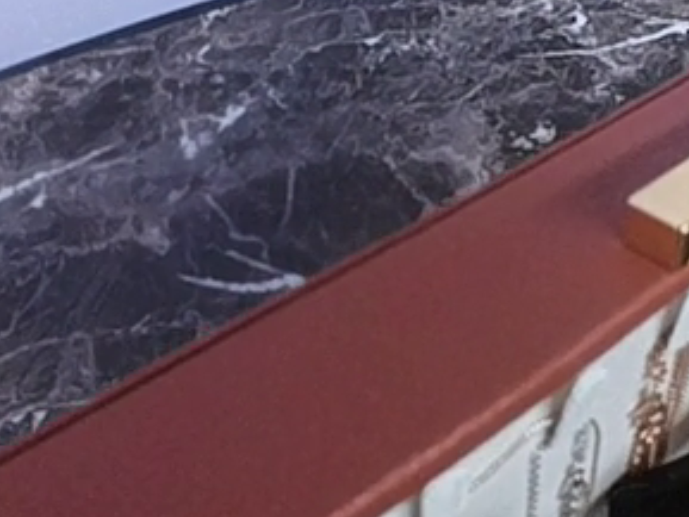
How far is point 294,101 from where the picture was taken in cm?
41.3
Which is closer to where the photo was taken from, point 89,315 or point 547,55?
point 89,315
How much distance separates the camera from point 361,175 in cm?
38.4
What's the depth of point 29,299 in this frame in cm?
33.8
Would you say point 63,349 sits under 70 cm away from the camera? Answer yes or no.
yes
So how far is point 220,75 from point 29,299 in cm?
16.0
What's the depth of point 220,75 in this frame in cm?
42.5
